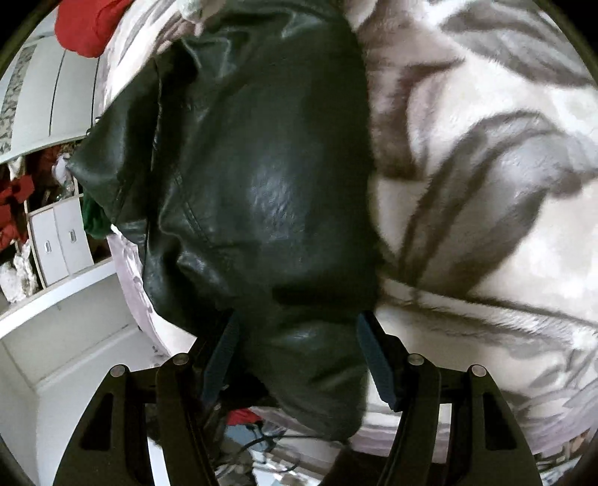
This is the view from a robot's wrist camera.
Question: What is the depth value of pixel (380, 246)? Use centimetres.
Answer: 17.7cm

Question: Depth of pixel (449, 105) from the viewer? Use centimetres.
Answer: 10.8cm

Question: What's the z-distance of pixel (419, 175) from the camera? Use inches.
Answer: 5.7in

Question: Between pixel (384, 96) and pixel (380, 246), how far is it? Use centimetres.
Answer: 11.7cm

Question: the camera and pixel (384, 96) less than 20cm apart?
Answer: yes

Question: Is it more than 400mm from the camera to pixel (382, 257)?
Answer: no

